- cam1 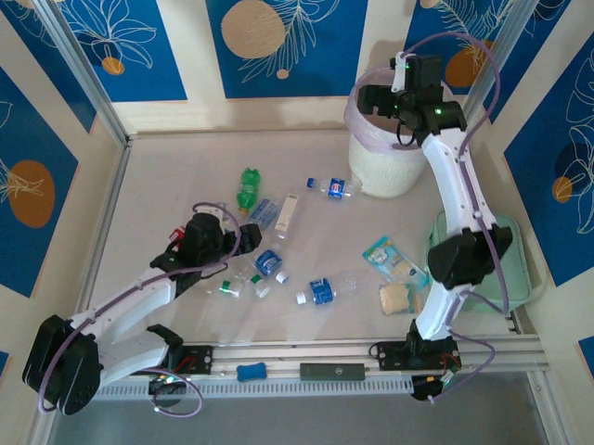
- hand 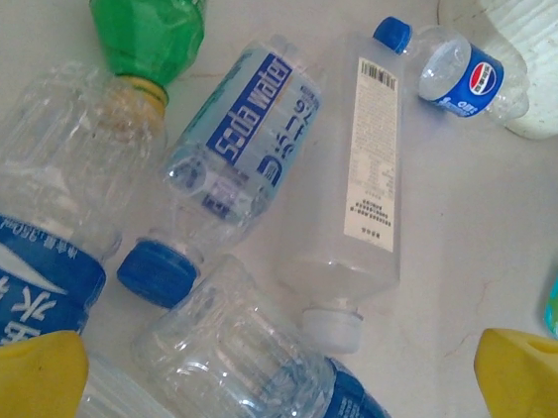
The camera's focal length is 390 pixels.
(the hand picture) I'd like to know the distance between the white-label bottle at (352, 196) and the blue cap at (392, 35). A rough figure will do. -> 18 centimetres
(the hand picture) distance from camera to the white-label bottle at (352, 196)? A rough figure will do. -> 21 centimetres
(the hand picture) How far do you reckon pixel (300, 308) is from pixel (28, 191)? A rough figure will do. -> 16 centimetres
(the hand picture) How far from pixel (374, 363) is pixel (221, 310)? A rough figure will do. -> 14 centimetres
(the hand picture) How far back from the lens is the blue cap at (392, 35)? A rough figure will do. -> 31 centimetres
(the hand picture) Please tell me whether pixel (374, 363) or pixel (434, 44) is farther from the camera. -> pixel (434, 44)
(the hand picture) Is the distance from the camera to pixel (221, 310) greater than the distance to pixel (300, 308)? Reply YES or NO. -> NO
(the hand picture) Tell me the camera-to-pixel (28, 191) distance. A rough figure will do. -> 13 centimetres
